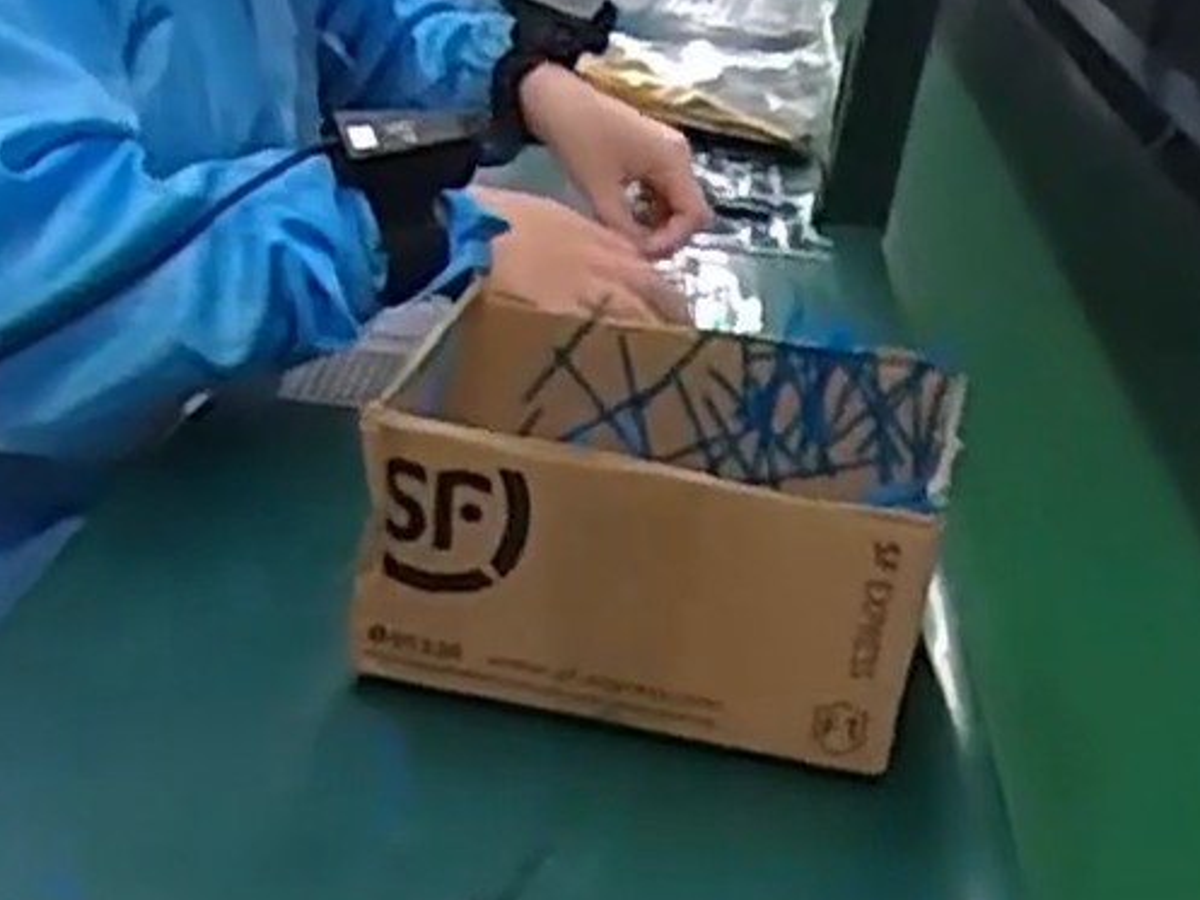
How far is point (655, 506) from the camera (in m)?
0.607
